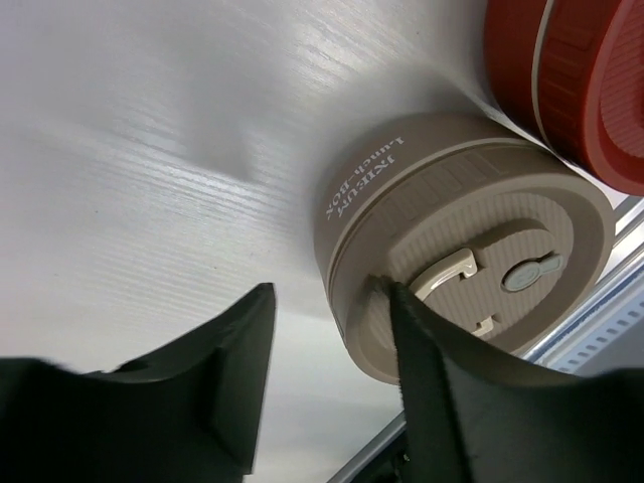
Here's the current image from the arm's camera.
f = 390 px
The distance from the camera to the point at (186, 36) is 13 cm.
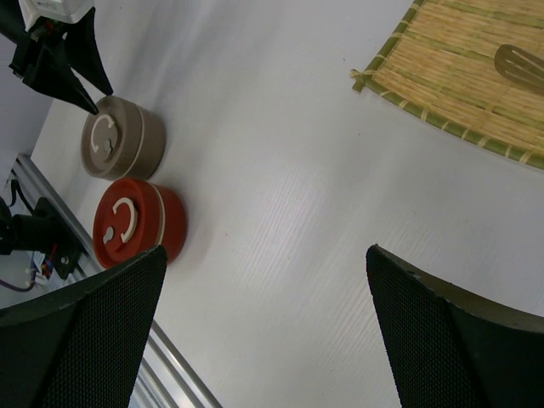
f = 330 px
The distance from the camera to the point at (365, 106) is 32 cm.
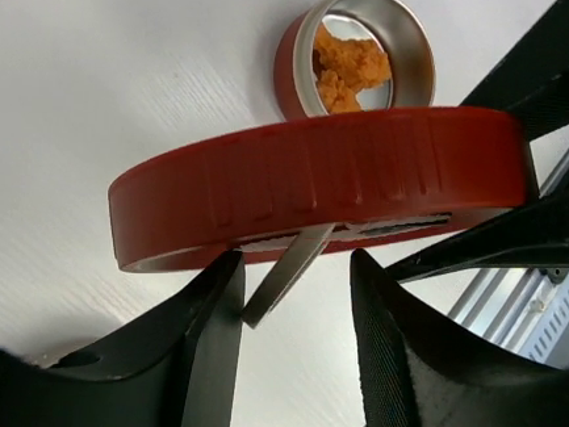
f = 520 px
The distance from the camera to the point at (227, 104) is 36 cm.
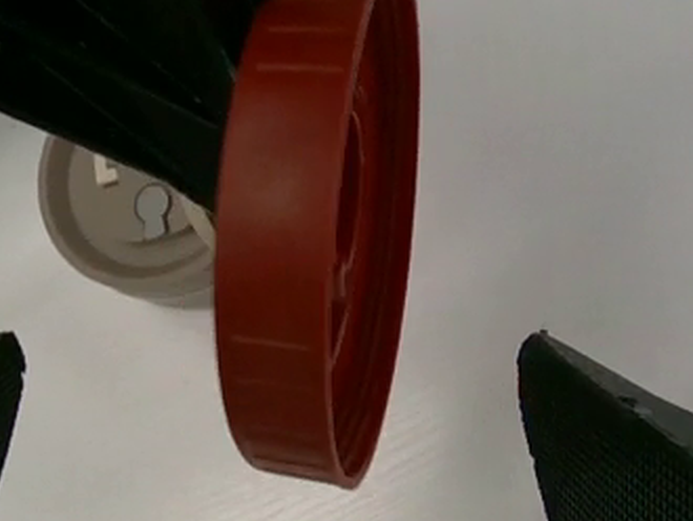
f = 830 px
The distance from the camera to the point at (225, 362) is 14 cm.
